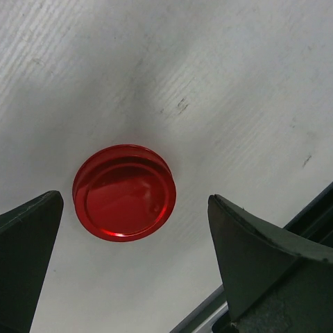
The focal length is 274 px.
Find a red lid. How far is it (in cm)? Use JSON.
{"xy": [124, 193], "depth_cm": 16.1}
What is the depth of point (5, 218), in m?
0.104
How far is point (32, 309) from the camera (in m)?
0.116
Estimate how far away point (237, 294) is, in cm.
10.5
